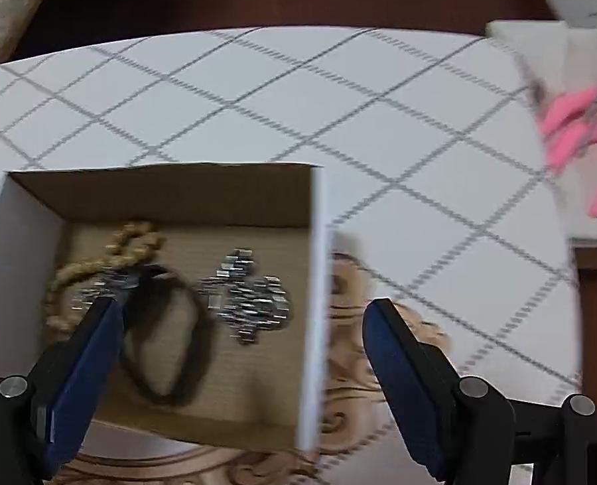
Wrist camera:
Work out how far the point at 355,39 is from the camera's viewpoint. (in mm) Answer: 287
Which one is closer to the lens, the point at 210,172 or the point at 83,295, in this image? Answer: point at 210,172
I'm trying to figure out if the point at 27,389 or the point at 69,298 is closer to the camera. Which? Answer: point at 27,389
For this image, determine the depth of the point at 150,409. (in mm) Answer: 205
How far away from the viewer does the point at 170,131 sit (mm)? Answer: 266
